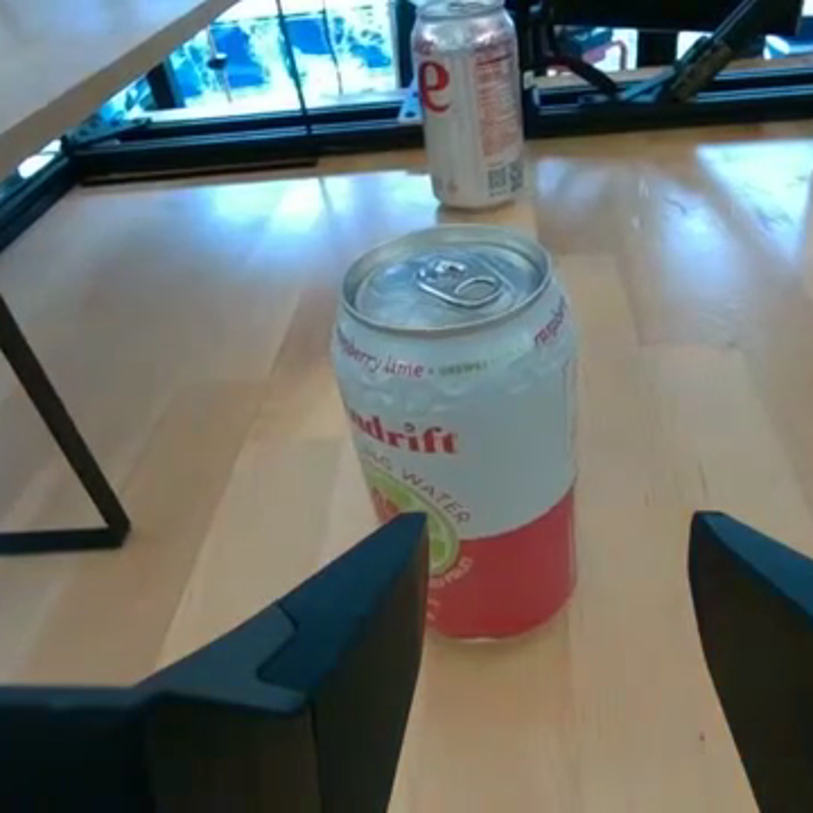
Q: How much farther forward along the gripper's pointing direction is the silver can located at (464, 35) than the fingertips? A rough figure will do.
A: roughly 39 centimeters
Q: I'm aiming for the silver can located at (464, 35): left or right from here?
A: left
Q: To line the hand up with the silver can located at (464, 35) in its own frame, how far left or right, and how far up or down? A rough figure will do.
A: left by 3 centimeters and up by 12 centimeters
